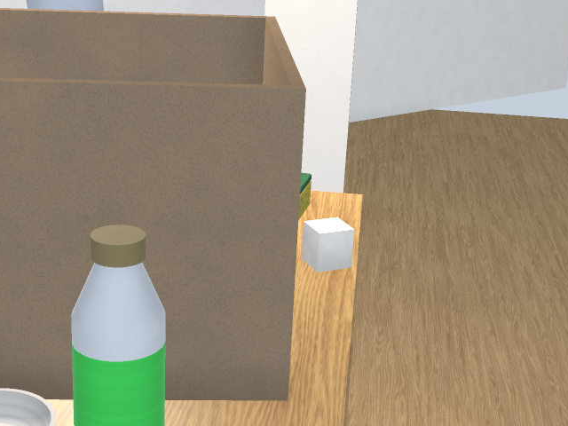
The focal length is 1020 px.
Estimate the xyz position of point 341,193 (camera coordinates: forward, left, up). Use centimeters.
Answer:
(111.5, -6.3, 2.1)

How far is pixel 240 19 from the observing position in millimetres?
859

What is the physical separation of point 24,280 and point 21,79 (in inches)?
5.17

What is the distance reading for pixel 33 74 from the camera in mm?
861

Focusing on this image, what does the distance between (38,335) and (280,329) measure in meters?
0.160

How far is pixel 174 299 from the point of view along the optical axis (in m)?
0.669

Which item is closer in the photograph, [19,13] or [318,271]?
[19,13]

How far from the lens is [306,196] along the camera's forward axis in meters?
1.051

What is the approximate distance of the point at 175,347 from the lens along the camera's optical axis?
26.84 inches

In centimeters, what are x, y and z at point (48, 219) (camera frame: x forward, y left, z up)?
(64.3, 15.0, -0.4)

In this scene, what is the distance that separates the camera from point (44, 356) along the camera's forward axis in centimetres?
67.6

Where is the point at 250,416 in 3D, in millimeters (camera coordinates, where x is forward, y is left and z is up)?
(682, 22, -136)

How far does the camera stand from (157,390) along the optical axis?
1.881 feet

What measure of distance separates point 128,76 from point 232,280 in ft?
0.903

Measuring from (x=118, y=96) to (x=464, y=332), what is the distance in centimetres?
242.3

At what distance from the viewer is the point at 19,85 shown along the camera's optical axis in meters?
0.611

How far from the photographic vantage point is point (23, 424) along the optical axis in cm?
64.9

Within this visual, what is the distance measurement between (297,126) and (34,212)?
17.5 cm

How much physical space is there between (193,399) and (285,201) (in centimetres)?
15.6
